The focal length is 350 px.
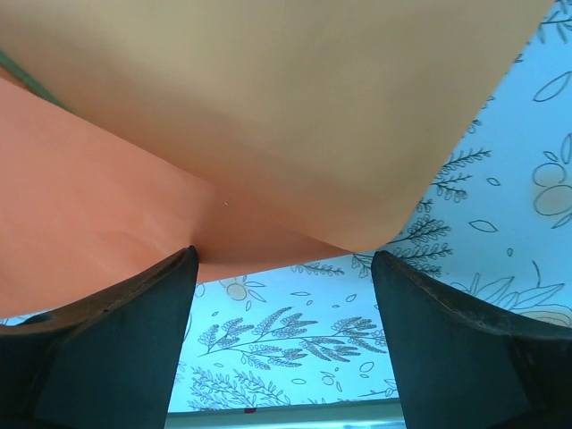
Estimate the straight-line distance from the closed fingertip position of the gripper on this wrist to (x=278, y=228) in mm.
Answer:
15

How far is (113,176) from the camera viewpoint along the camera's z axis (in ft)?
0.562

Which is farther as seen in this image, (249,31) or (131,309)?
(249,31)

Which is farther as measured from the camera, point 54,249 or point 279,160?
point 54,249

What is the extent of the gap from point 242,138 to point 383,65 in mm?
61

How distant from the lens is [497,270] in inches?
5.44

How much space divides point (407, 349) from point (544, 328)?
0.046m

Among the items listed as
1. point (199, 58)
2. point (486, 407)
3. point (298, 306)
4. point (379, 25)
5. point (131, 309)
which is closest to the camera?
point (486, 407)

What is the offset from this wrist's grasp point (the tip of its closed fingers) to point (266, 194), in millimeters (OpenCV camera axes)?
(-7, -27, 4)

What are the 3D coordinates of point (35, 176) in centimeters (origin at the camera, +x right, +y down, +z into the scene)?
(-13.3, -1.9, 18.3)

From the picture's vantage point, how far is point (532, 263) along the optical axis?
134 millimetres

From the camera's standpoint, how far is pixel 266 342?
0.607 feet

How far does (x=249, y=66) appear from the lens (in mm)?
135

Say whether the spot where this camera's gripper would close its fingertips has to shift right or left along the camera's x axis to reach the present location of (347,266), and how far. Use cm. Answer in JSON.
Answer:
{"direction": "right", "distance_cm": 2.8}

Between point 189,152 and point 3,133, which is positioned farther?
point 3,133

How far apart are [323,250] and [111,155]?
110 millimetres

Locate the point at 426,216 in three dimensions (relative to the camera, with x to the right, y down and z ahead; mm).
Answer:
(55, 1, 138)

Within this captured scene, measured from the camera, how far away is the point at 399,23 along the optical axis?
117 millimetres

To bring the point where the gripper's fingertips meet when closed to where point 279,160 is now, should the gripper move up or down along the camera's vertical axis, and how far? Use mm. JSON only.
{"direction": "up", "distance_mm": 41}

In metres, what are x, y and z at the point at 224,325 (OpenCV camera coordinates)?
(-0.034, 0.061, 0.188)

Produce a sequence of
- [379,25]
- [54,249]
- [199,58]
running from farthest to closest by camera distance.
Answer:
1. [54,249]
2. [199,58]
3. [379,25]

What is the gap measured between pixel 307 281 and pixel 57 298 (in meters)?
0.161

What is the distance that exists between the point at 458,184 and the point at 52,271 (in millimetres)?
222

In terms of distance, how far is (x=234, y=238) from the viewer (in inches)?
6.53

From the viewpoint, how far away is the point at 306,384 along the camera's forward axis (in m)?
0.189

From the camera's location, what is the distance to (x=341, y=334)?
17.0 cm

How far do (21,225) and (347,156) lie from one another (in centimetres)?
18.8
